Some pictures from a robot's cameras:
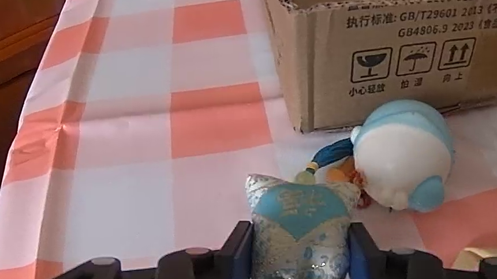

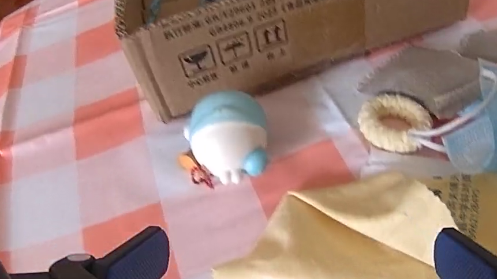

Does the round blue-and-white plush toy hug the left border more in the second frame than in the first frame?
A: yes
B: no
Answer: A
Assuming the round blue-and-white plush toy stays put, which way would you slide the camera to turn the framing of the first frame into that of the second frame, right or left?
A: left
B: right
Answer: B
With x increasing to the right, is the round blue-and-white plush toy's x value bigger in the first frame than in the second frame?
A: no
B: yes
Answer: B
